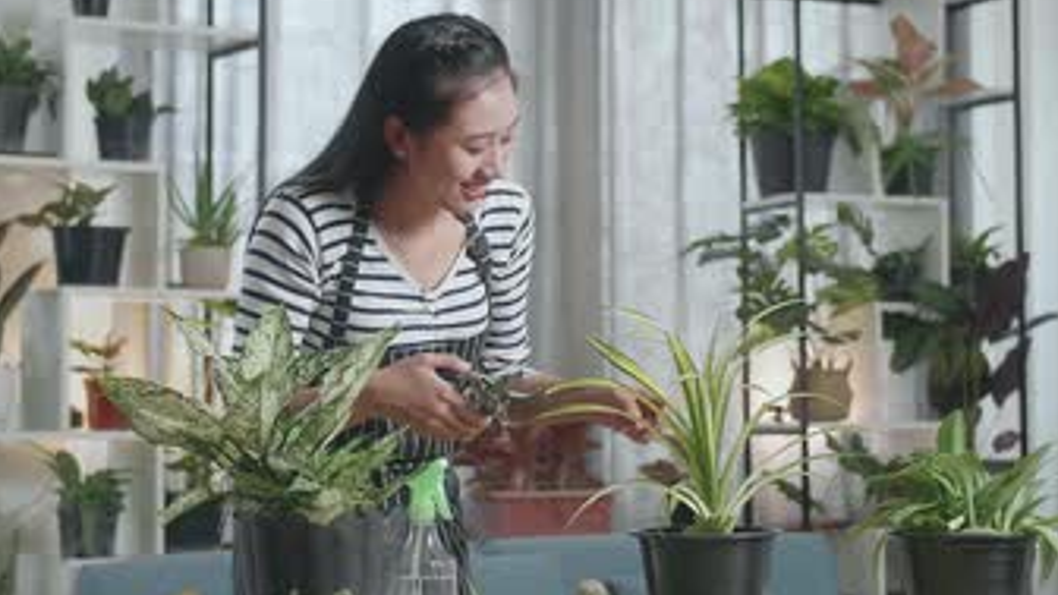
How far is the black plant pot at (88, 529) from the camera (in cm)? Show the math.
Opposite edges: (58, 531), (117, 531)
Real span ≈ 13.0 cm
Apparent span = 117 - 58 = 59 px
Focal length ≈ 2340 px
Distance = focal length * real span / apparent span = 2340 * 13.0 / 59 = 515.6 cm
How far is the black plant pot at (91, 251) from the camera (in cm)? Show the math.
Opposite edges: (50, 231), (130, 231)
Real span ≈ 17.8 cm
Apparent span = 130 - 50 = 80 px
Distance = focal length * real span / apparent span = 2340 * 17.8 / 80 = 520.6 cm
